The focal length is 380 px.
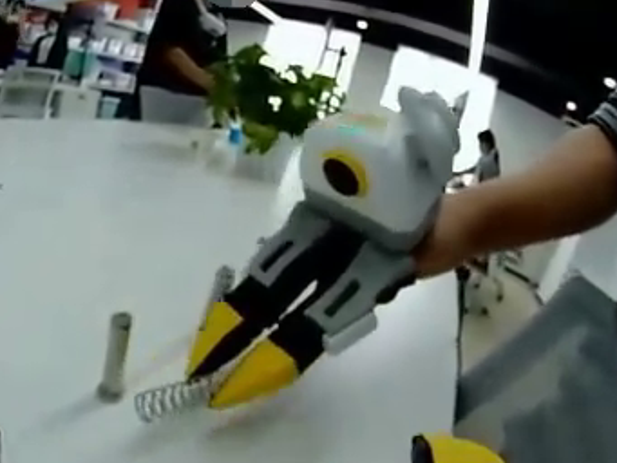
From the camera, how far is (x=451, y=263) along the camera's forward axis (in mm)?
252

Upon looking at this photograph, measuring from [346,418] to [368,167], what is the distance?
0.571 feet

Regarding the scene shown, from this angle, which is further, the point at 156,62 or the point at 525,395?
the point at 156,62

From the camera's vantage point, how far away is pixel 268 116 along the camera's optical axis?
89.9 centimetres

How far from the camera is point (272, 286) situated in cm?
21.5

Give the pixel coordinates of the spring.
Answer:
(169, 396)

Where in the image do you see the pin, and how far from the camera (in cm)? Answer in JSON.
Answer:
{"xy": [114, 355], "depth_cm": 17.6}

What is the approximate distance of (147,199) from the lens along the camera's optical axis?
1.721ft

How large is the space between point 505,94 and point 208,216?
16.997ft

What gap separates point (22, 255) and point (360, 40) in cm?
557.4

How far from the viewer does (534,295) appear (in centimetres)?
458.5

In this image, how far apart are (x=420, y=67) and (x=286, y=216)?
4.97 metres

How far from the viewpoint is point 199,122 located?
1489 mm

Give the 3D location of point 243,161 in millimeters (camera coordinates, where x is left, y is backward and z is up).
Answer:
(154, -910, 169)

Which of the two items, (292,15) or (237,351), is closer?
(237,351)

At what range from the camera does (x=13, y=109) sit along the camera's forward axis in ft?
6.58

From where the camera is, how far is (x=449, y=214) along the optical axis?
9.78 inches

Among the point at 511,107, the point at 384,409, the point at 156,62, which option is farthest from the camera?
the point at 511,107

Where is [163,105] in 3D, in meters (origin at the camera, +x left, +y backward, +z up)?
(0.559, -1.409, 0.519)
